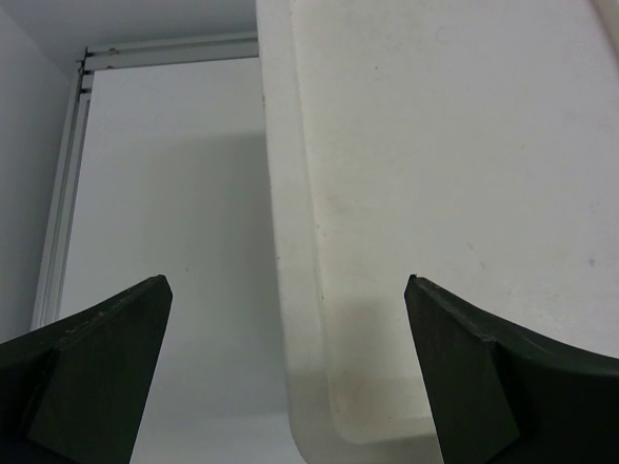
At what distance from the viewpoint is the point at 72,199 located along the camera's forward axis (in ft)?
1.616

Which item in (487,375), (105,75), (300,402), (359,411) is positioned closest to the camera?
(487,375)

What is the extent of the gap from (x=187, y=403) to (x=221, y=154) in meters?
0.272

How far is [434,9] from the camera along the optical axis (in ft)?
0.744

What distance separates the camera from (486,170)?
198 millimetres

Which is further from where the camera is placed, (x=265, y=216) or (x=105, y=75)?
(x=105, y=75)

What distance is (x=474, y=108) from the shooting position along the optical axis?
0.682 ft

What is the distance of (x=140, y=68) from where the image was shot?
533 millimetres

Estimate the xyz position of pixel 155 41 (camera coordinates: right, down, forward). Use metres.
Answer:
(-0.213, -0.262, 0.563)

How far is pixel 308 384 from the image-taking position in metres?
0.141

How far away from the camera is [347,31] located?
226 millimetres

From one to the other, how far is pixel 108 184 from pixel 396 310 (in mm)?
416

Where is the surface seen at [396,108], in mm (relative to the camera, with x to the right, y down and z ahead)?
(44, -63, 211)

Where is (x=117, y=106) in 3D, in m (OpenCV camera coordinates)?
(-0.243, -0.158, 0.516)

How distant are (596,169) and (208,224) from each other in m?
0.360

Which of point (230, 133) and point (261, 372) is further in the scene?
point (230, 133)

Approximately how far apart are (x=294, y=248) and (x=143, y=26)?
0.540 m

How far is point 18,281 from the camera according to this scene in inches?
20.30

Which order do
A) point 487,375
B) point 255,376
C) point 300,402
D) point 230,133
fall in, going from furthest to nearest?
point 230,133
point 255,376
point 300,402
point 487,375

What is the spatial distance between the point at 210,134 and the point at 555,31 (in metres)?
0.371

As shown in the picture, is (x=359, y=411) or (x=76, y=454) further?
(x=359, y=411)

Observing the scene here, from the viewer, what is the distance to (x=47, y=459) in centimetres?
7.9

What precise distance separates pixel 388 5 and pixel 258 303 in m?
0.295
